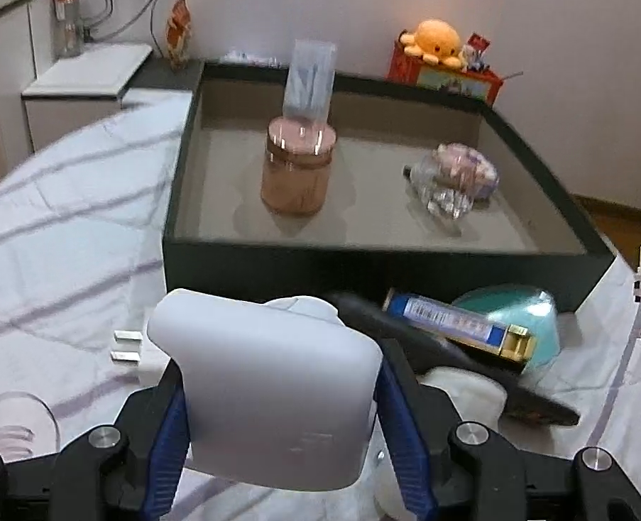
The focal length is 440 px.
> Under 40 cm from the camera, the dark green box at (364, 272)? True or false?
True.
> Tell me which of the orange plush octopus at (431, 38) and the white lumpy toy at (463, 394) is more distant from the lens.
The orange plush octopus.
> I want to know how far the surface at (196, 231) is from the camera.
26.8 cm.
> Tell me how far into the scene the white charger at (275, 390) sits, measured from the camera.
9.2 cm.
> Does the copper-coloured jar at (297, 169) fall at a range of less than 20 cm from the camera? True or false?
False.
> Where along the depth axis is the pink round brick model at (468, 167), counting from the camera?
34.3 cm.
